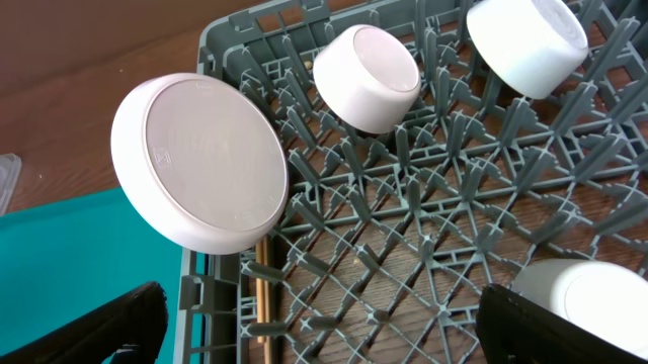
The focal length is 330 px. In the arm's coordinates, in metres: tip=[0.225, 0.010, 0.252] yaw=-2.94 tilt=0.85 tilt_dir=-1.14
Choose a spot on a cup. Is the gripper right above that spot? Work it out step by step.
Cup: pixel (591, 293)
Where the gripper would land: (387, 313)
Gap right in the picture ≈ 0.132 m
Gap up in the picture ≈ 0.010 m
Picture right, in the arm's axes = (cos(yaw), sin(yaw)) = (cos(-2.94), sin(-2.94)) = (-0.980, -0.200)
Picture up, in the arm's axes = (-sin(yaw), cos(yaw)) = (0.200, -0.980)
Move = gap right * picture right + gap up * picture up = 0.132 * (-0.980, -0.200) + 0.010 * (0.200, -0.980) = (-0.127, -0.036) m
New position = tip + move = (0.225, 0.010) + (-0.127, -0.036) = (0.098, -0.026) m
Length of the move = sqrt((-0.127)^2 + (-0.036)^2) = 0.132 m
Lined up (within 0.02 m)? 0.132 >= 0.02, so no
